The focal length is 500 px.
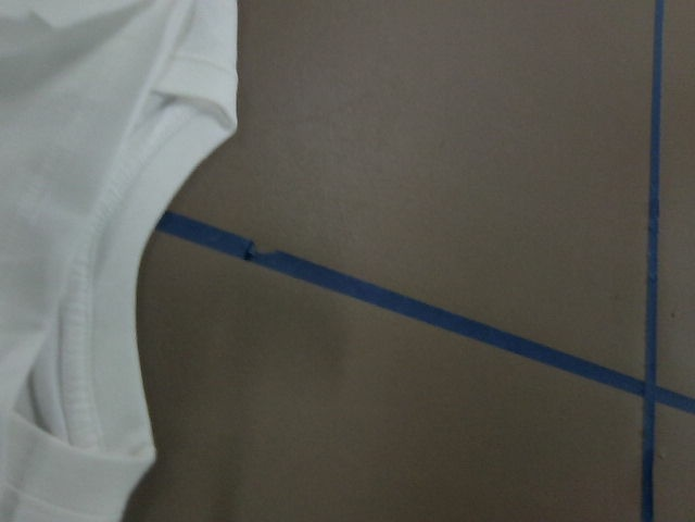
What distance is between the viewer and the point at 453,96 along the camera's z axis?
31.3cm

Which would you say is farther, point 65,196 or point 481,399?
point 481,399

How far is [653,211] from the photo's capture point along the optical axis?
1.179 ft

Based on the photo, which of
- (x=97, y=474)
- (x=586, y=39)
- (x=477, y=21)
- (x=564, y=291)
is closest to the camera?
(x=97, y=474)

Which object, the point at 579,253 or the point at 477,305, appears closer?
the point at 477,305

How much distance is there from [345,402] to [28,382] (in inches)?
5.23

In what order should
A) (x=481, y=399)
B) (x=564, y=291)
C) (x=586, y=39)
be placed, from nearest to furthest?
(x=481, y=399)
(x=564, y=291)
(x=586, y=39)

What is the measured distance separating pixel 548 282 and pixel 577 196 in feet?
0.226

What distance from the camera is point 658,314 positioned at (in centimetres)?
33.7

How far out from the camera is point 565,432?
287 mm

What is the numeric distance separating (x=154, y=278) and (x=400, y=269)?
0.123m

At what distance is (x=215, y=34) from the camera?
250 mm

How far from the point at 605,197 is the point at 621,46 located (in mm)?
139

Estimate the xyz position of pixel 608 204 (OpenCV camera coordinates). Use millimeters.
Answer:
(178, -37, 344)

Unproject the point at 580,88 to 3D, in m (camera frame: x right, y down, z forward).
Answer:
(0.167, -0.123, 0.361)

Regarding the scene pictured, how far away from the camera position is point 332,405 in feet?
0.787

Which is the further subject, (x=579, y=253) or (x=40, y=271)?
(x=579, y=253)

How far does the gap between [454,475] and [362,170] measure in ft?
0.546

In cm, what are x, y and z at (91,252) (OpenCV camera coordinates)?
(-10.5, -0.3, 20.6)

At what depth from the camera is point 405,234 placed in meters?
0.276

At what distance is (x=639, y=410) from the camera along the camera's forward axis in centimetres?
31.1

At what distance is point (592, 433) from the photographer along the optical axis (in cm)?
29.4

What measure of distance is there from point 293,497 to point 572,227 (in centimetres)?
23.5
